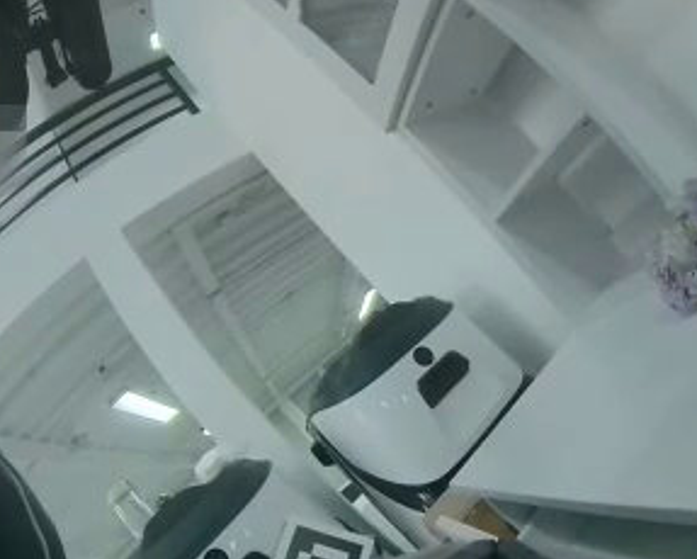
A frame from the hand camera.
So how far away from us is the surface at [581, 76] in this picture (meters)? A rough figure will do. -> 0.38 m
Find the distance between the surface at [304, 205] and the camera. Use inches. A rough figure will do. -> 76 in
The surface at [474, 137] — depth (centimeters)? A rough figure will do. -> 69 cm
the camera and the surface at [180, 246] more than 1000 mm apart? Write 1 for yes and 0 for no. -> 1
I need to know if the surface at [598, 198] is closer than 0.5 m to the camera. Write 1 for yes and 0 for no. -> 0
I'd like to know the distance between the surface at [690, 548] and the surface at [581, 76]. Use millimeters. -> 564 mm
